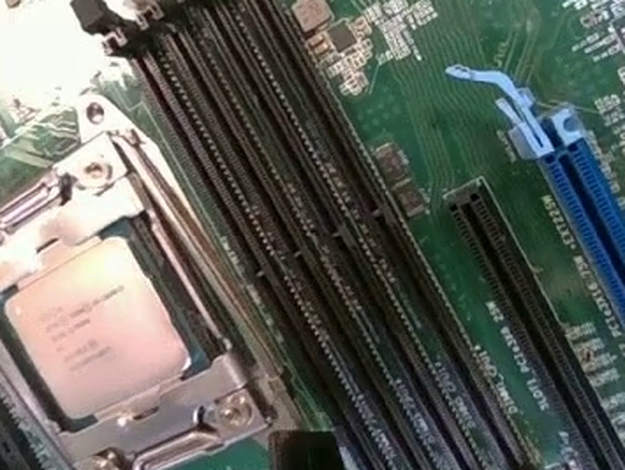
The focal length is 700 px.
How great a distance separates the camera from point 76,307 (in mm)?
170

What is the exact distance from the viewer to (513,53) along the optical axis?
5.79 inches

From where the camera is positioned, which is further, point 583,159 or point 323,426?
point 323,426

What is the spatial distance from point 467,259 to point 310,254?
0.114ft

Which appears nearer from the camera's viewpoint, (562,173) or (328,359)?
(562,173)

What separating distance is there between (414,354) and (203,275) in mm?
53

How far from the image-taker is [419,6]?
148 mm

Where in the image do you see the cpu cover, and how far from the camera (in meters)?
[41,206], 0.170 meters

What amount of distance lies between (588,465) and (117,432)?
0.113 m

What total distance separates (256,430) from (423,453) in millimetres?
40

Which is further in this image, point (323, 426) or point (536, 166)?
point (323, 426)

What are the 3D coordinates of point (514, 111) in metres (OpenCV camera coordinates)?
(0.038, -0.023, 0.135)

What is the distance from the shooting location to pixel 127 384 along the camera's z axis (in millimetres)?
172

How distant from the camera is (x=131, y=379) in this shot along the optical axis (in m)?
0.172

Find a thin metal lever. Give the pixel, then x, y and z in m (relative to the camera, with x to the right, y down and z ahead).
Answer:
[217, 287], at (-0.023, 0.013, 0.167)

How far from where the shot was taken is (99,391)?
17.4 centimetres

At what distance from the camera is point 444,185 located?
6.10 inches

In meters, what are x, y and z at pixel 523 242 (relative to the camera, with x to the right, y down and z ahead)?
(0.045, 0.002, 0.154)

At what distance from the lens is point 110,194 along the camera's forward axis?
0.163 metres
